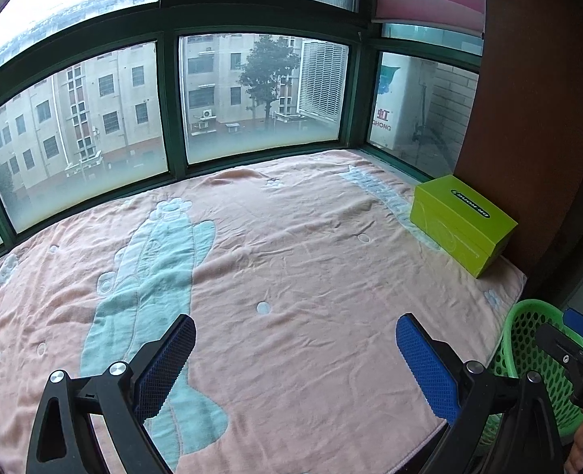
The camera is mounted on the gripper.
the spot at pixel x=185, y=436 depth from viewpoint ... 7.1 inches
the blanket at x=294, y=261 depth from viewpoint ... 15.6 inches
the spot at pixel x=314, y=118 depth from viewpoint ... 31.1 inches
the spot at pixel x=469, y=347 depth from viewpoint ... 10.3 inches
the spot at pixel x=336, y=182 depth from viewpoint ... 24.6 inches
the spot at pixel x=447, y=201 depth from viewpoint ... 16.1 inches
